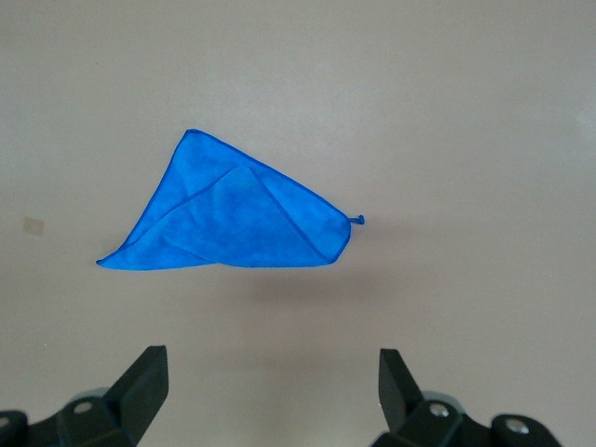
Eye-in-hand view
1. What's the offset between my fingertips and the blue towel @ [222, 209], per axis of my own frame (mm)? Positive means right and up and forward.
-102, 40, 381
